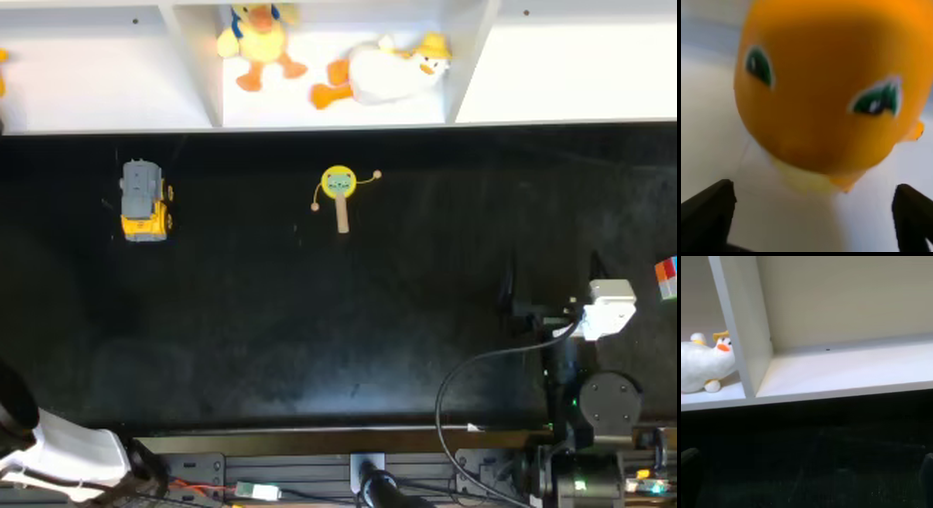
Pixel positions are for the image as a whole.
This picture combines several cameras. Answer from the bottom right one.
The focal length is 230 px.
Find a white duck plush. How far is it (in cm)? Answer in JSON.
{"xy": [694, 364], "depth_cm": 32.4}
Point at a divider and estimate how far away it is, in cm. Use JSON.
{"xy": [740, 326], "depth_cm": 28.7}
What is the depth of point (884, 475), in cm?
28.5
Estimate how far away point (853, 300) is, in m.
0.440
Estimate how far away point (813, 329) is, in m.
0.465
